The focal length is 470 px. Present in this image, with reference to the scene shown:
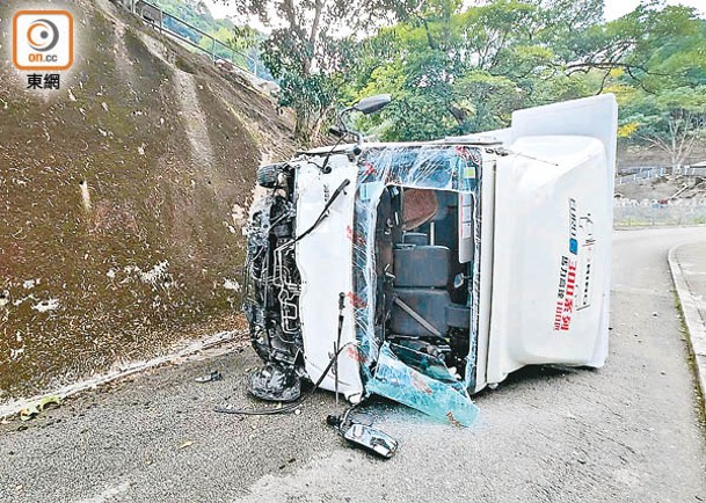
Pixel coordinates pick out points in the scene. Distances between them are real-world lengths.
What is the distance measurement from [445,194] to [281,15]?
6.19 m

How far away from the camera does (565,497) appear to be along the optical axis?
6.21 ft

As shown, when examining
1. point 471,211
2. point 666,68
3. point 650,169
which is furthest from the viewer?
point 650,169

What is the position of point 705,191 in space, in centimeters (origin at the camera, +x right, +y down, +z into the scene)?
(2240, -380, 2958)

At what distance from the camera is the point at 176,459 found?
2145mm

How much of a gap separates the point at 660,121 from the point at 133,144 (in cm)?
3499

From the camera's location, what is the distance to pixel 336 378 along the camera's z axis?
2.56 meters

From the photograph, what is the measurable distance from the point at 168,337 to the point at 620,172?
131 feet

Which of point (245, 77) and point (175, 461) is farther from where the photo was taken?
point (245, 77)

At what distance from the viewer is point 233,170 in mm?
5512

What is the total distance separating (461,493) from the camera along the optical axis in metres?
1.92

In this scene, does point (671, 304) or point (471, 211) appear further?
point (671, 304)

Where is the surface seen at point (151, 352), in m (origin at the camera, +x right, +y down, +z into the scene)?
(-1.52, 0.76, 3.50)

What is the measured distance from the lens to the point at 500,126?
14172 mm

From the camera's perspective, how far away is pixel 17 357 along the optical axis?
9.13ft

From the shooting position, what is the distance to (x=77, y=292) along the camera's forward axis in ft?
10.6

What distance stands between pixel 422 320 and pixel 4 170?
2.93m

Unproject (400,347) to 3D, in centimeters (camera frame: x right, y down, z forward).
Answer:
(28, 57, 275)

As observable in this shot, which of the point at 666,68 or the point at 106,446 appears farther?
the point at 666,68

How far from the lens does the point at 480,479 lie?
2.01m

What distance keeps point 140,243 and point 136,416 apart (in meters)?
1.70

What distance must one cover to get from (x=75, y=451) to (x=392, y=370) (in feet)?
5.22

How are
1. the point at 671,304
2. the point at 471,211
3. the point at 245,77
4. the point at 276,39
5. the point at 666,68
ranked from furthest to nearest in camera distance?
the point at 666,68 → the point at 245,77 → the point at 276,39 → the point at 671,304 → the point at 471,211
